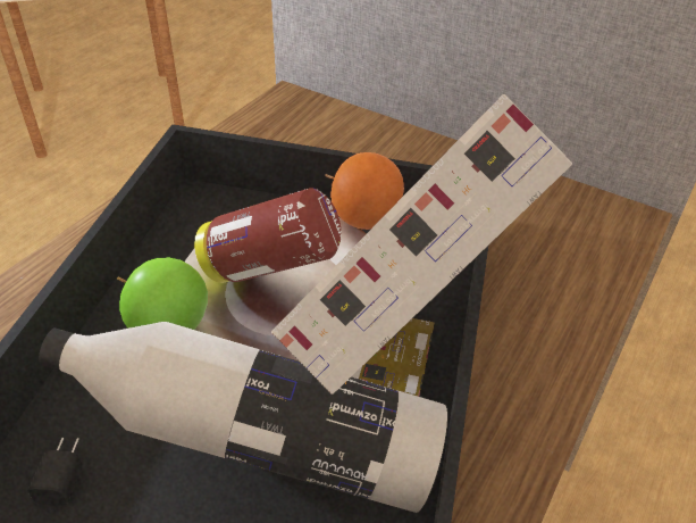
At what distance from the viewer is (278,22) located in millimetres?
1066

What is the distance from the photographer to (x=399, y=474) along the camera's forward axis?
0.521 metres

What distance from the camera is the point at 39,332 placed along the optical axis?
0.658 meters

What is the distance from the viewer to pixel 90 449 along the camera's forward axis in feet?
2.054

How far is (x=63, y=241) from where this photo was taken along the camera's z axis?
0.833 metres

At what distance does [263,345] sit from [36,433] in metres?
0.212

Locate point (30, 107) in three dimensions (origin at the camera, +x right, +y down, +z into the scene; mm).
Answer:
(-832, -402, 1924)

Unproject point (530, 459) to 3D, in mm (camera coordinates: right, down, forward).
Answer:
(165, 179, 626)

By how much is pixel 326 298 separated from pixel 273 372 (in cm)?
13.2

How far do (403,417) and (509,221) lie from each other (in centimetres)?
20.2

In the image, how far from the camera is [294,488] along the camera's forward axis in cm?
60.0

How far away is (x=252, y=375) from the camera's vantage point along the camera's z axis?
53.0 centimetres

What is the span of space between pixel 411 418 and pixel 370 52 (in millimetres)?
630

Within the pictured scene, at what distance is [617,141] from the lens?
0.885m

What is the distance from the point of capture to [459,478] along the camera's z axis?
61.2cm

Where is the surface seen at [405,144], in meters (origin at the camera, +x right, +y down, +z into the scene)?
(0.082, -0.164, 1.001)
